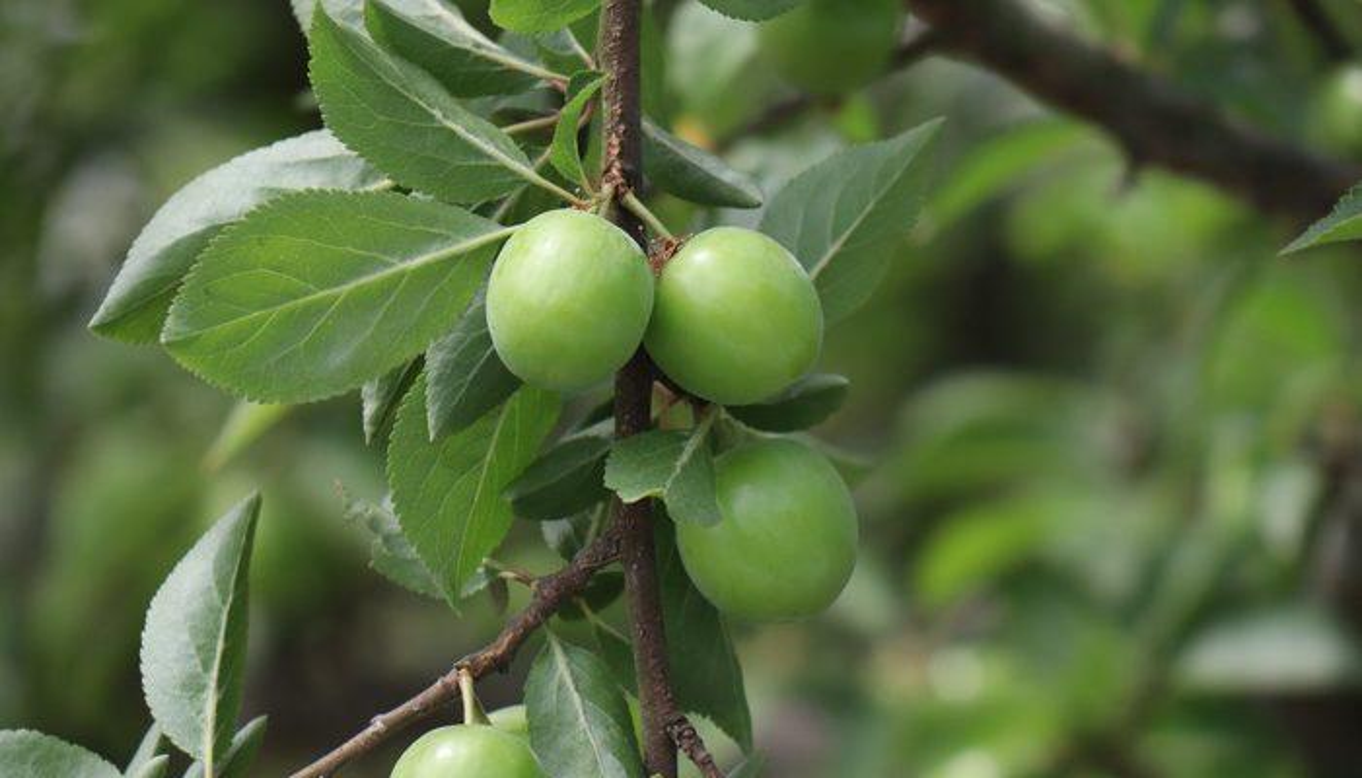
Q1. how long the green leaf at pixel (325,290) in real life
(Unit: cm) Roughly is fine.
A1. 6 cm

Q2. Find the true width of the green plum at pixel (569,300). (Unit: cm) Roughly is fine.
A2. 3 cm

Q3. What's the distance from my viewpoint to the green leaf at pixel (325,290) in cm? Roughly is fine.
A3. 44 cm

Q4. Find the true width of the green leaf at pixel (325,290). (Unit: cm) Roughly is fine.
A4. 3 cm

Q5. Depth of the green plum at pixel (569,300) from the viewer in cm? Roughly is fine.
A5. 42 cm

